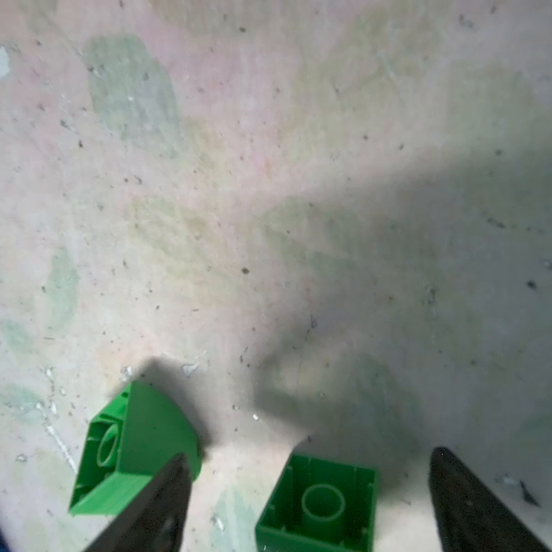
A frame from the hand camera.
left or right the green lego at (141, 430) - Left.
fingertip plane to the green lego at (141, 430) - 0.015 meters.
